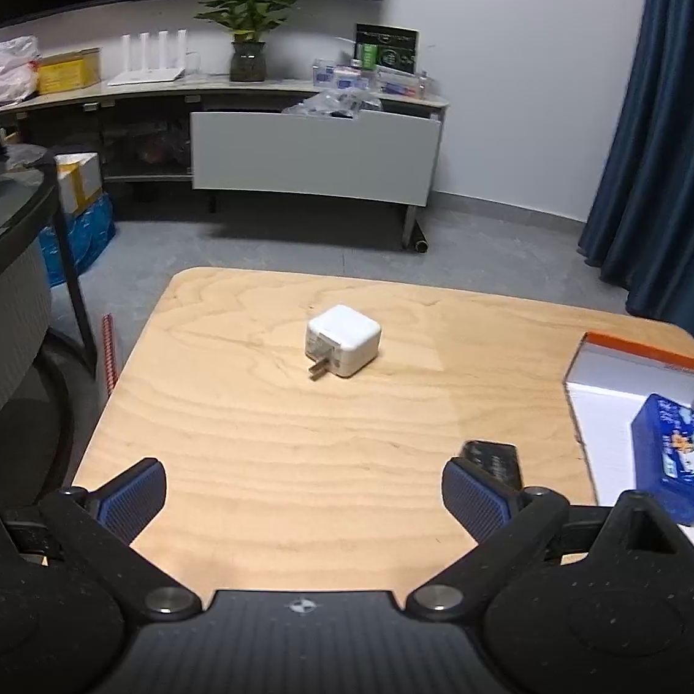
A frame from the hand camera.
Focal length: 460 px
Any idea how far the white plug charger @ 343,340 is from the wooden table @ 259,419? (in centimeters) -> Approximately 7.3 centimeters.
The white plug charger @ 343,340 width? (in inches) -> Approximately 2.0 inches.
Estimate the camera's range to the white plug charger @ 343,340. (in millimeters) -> Approximately 290 millimeters.
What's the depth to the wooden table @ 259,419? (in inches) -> Approximately 10.7 inches.
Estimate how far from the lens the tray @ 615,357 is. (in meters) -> Approximately 0.289 meters.
